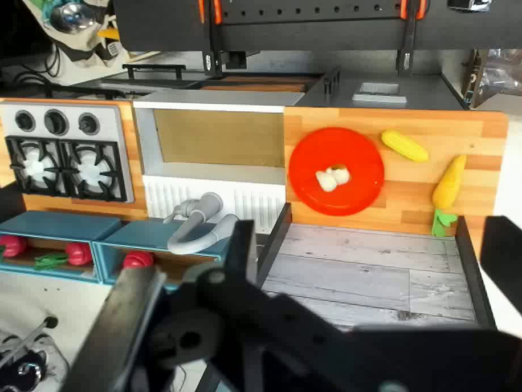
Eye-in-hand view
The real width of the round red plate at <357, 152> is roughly 182 millimeters.
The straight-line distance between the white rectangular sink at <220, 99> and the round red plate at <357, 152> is 311 millimeters.
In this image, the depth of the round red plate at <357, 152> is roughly 760 millimeters.
